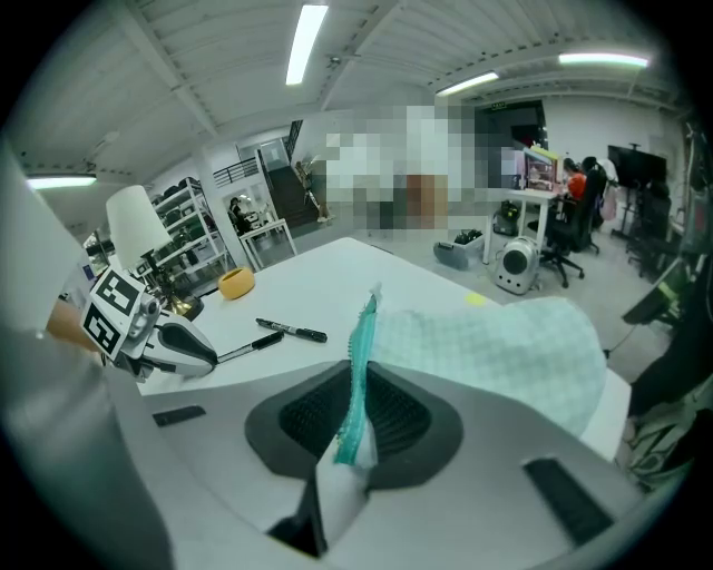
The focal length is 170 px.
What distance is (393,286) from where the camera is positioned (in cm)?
27.6

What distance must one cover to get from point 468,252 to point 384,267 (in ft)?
4.893

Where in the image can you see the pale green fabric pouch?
(490,345)

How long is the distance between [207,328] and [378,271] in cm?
39.0

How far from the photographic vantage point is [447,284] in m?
0.245

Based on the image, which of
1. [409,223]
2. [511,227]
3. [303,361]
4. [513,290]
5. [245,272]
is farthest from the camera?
[409,223]

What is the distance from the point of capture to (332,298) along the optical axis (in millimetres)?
287

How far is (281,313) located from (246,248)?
280.9 cm

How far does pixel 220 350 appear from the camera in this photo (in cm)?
22.6

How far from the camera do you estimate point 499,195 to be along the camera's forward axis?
1089mm

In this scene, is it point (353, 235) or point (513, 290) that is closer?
point (513, 290)

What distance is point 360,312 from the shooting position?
9.13 inches

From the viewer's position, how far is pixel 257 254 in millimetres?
3037

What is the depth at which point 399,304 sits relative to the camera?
0.235 m

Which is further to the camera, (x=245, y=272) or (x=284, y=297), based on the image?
(x=245, y=272)

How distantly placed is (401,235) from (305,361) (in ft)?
9.575

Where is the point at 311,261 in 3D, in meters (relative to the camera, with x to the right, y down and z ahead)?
(-0.138, -0.060, 0.476)

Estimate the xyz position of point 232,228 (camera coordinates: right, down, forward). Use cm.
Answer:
(-237.6, -99.9, 265.5)
